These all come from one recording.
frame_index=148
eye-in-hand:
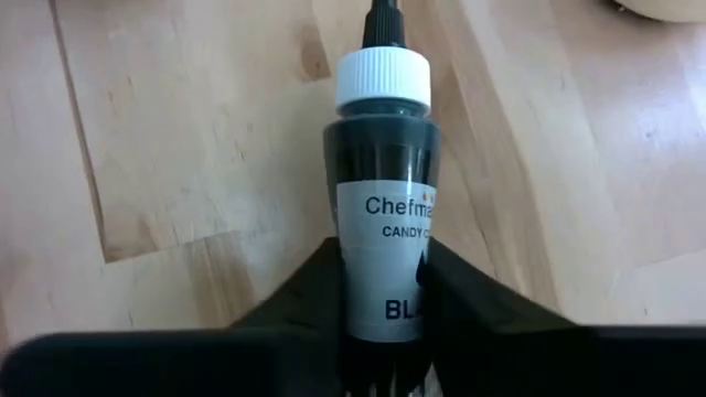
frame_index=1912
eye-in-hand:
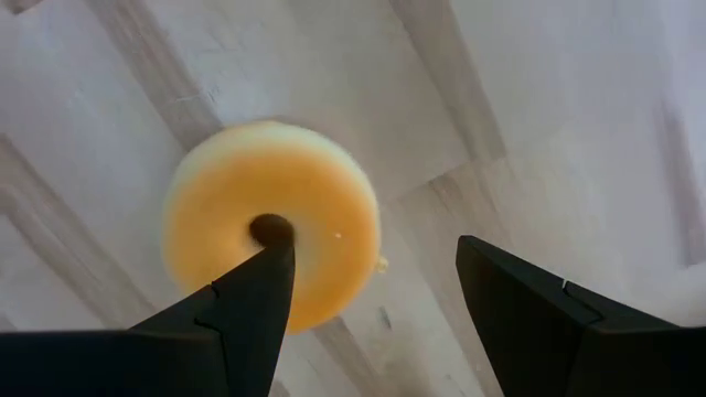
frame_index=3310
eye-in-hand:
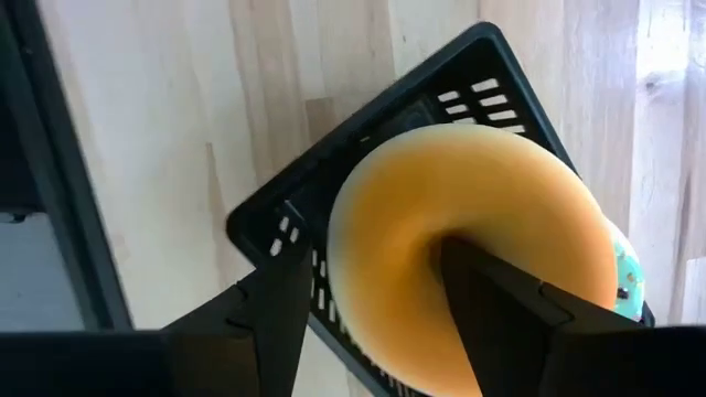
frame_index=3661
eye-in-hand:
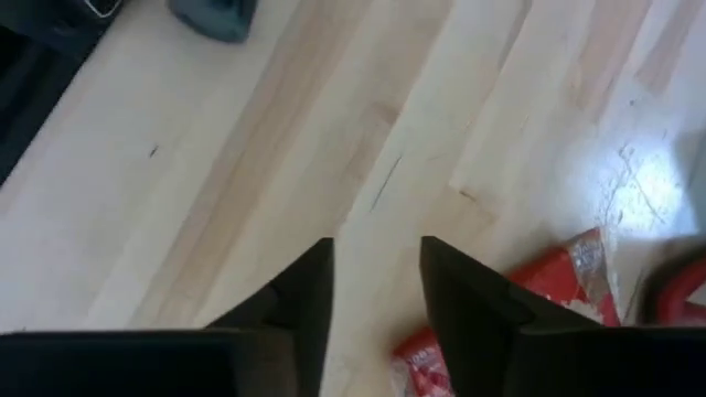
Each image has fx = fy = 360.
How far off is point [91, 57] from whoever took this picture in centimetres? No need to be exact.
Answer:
16 cm
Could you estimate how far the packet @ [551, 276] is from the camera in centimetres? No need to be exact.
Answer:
22 cm
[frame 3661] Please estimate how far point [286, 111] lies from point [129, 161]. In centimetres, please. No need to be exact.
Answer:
8 cm
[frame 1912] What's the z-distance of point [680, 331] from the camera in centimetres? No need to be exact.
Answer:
4 cm
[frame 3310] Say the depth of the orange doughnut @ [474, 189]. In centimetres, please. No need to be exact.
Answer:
10 cm
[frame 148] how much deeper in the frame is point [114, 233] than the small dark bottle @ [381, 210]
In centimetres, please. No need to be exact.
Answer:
3 cm
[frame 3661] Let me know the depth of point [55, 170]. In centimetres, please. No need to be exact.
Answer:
16 cm
